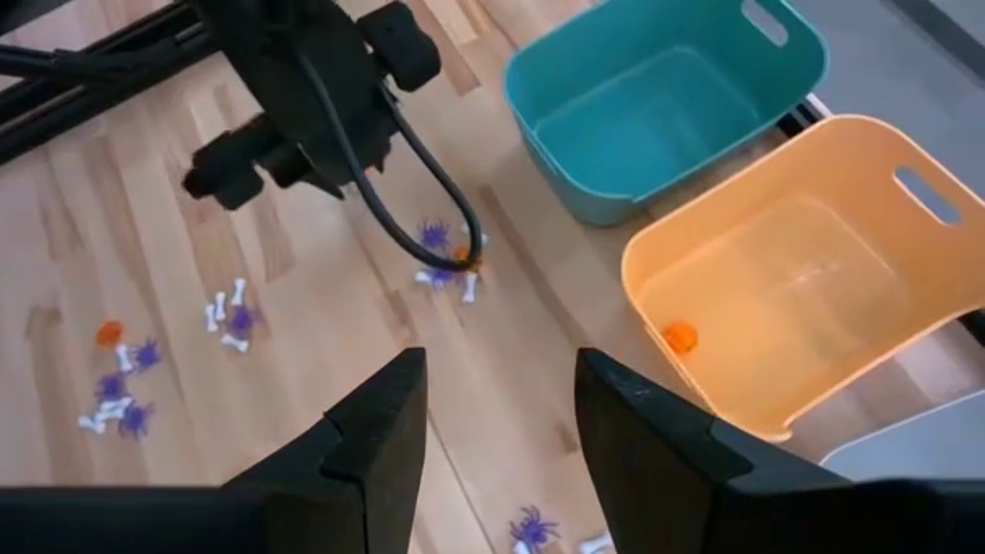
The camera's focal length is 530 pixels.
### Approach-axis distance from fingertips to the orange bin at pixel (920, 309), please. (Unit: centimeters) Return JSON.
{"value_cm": 22.7}

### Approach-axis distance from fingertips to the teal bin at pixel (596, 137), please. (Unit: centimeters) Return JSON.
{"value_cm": 36.6}

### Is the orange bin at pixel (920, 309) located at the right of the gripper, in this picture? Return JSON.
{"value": true}

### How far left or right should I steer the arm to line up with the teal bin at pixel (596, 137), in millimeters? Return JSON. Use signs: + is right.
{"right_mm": 103}

